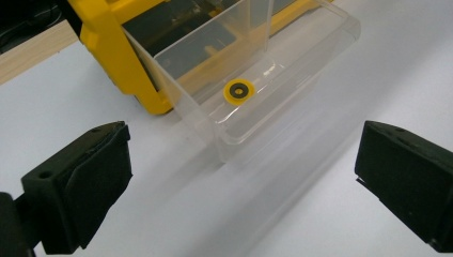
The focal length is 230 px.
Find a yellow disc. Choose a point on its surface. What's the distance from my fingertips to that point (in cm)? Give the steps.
Where the fingertips would meet: pixel (247, 132), depth ≈ 11.2 cm
Yellow disc: pixel (239, 88), depth ≈ 22.1 cm
Forward = object depth − fingertip depth = 22.1 − 11.2 = 10.9 cm
Right of the fingertips ≈ 0.3 cm
Down from the fingertips ≈ -4.0 cm
Total distance = √(forward² + right² + down²) = √(10.9² + 0.3² + (-4.0)²) = 11.6 cm
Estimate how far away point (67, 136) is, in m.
0.246
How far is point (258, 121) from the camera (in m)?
0.129
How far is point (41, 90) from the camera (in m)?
0.281
